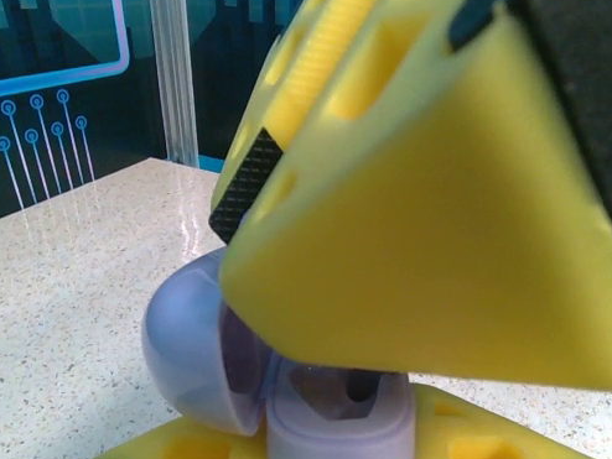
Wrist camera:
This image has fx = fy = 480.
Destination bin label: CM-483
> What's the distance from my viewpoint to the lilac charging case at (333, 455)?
around 58 mm
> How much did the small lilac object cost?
Can't tell from the photo
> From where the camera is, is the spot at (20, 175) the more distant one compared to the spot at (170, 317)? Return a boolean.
true
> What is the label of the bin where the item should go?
CM-483
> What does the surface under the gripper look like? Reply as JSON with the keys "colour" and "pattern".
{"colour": "off-white", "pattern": "speckled"}
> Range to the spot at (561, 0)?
around 26 mm
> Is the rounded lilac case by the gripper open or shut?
It is open
